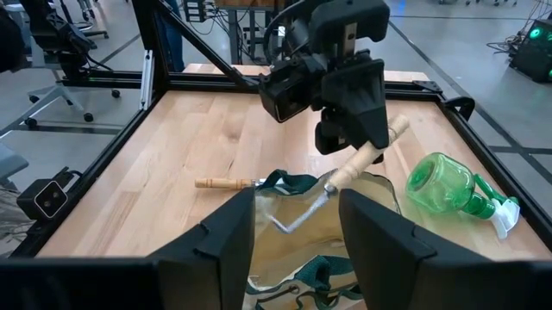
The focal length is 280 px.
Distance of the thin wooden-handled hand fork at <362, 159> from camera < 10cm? no
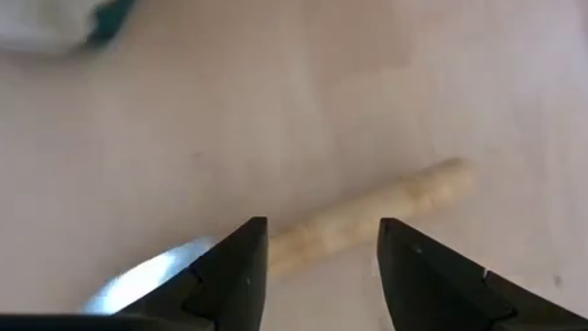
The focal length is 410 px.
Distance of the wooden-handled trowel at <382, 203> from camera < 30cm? yes
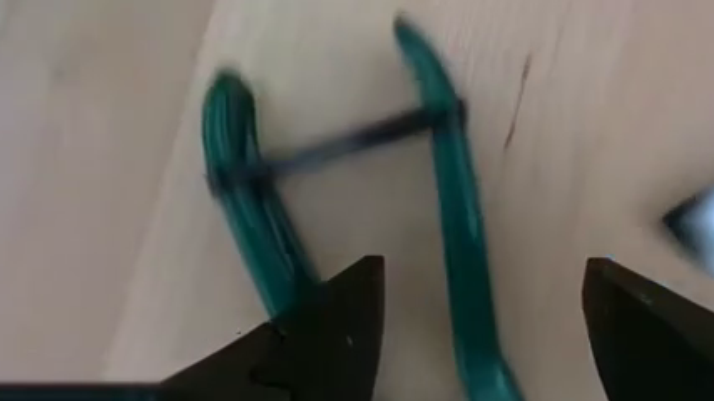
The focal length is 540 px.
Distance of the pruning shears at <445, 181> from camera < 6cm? no
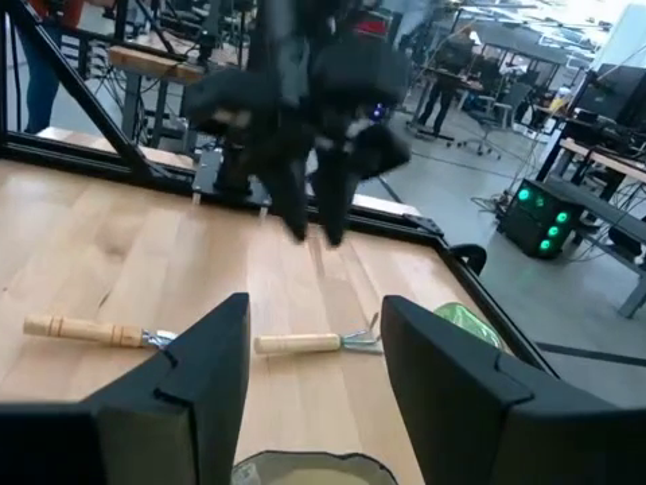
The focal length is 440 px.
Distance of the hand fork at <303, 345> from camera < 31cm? no
